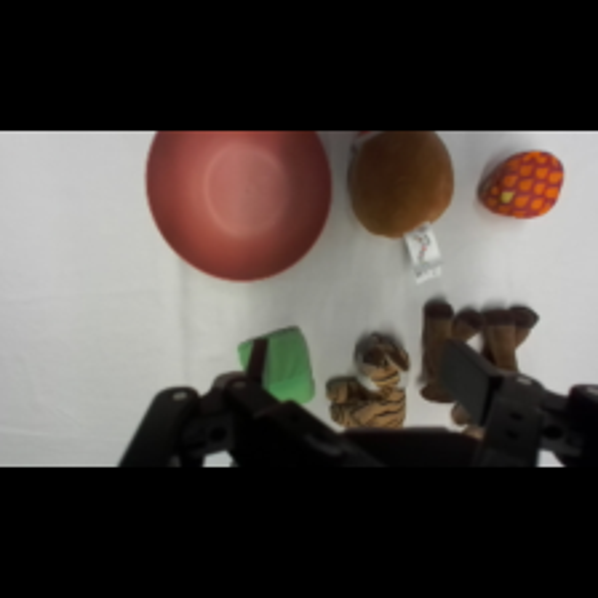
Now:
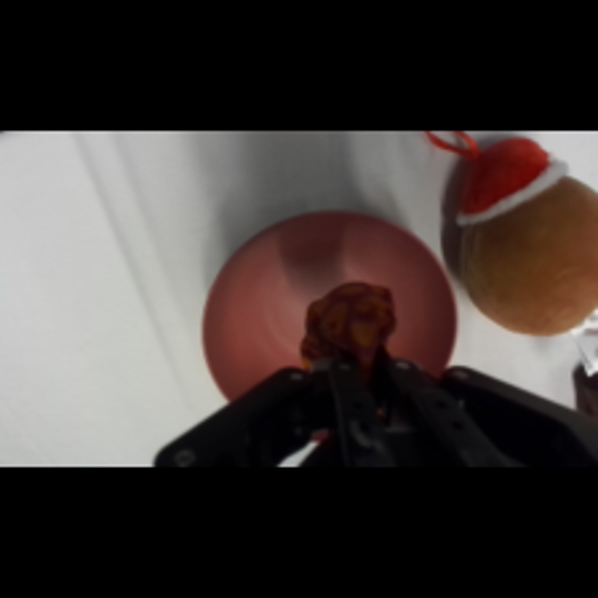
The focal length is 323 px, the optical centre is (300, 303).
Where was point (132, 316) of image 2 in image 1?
[98, 150]
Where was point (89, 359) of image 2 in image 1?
[52, 177]
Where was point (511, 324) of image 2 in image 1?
[368, 221]
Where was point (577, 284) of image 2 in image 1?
[408, 190]
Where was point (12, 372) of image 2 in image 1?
out of view
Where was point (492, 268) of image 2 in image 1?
[362, 171]
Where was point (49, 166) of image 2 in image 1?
out of view
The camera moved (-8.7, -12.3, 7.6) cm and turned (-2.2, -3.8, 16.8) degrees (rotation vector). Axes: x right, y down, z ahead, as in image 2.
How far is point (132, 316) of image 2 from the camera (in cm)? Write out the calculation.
In image 1: (98, 150)
Lens distortion: small
Without the rotation = (98, 150) rotated by (2.2, 3.8, -16.8) degrees = (88, 202)
Shift in y = 202 - 316 = -114 px
Pixels from centre = 202 - 303 = -101 px
Depth = (focal length × move down - pixels from centre × move ahead) / shift = (323 × (-12.3) - (-101) × 7.6) / (-114) = (-3972.9 - (-767.6)) / (-114) = -3205.3 / (-114) = 28.1 cm
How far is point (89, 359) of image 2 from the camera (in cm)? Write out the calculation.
In image 1: (52, 177)
Lens distortion: small
Without the rotation = (52, 177) rotated by (2.2, 3.8, -16.8) degrees = (56, 241)
Shift in y = 241 - 359 = -118 px
Pixels from centre = 241 - 303 = -62 px
Depth = (focal length × move down - pixels from centre × move ahead) / shift = (323 × (-12.3) - (-62) × 7.6) / (-118) = (-3972.9 - (-471.2)) / (-118) = -3501.7 / (-118) = 29.7 cm
